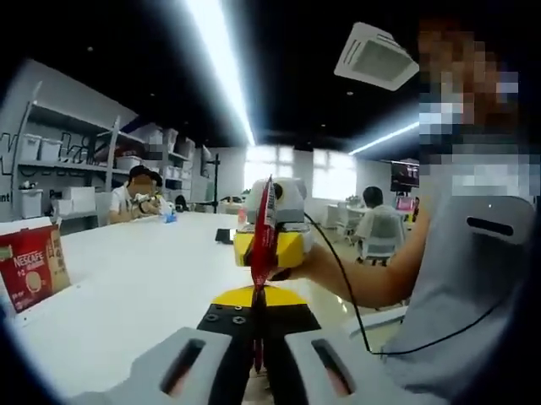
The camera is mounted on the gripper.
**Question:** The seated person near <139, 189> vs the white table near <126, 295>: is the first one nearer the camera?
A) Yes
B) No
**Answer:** B

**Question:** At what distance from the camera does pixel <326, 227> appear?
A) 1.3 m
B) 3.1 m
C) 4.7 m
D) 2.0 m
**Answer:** C

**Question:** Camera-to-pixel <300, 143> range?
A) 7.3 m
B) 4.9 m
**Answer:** B

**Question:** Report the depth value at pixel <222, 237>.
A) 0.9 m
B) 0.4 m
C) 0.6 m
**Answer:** A

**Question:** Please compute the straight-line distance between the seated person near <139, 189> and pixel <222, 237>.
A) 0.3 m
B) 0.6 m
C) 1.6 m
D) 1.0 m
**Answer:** D

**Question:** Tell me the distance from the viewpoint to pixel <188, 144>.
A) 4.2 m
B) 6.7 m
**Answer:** A

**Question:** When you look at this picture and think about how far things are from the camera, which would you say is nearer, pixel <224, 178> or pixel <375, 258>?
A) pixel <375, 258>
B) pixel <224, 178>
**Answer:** A

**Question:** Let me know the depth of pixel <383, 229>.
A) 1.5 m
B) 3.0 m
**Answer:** A

